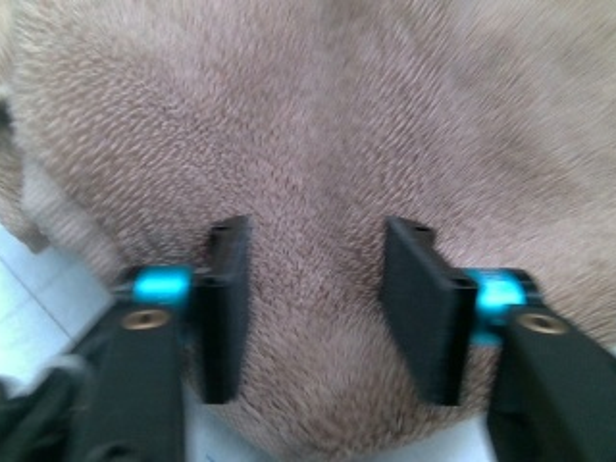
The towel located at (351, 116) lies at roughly 0.13 m from the camera.
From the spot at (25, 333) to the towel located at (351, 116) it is 0.11 m.
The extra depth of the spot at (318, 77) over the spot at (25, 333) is 0.02 m.
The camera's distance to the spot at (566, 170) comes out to 0.13 m.
